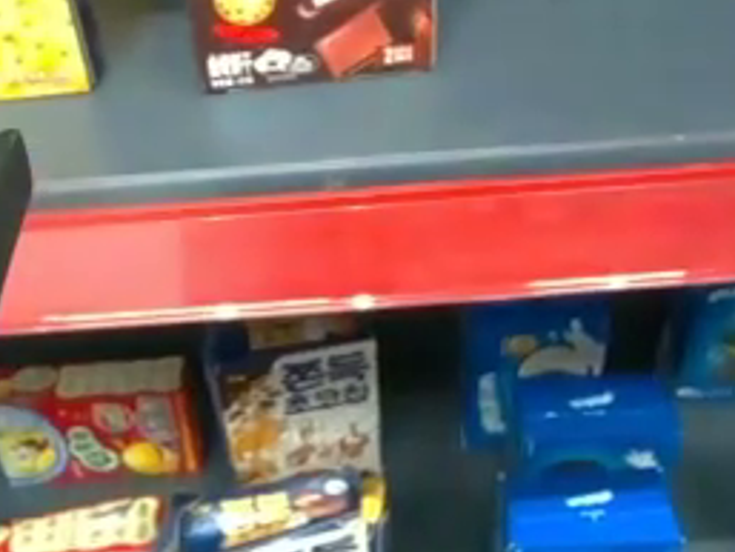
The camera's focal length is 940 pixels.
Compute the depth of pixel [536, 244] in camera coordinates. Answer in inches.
12.1
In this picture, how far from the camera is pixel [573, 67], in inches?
13.5
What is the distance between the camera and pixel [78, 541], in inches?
21.3
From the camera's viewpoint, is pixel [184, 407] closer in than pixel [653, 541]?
No.
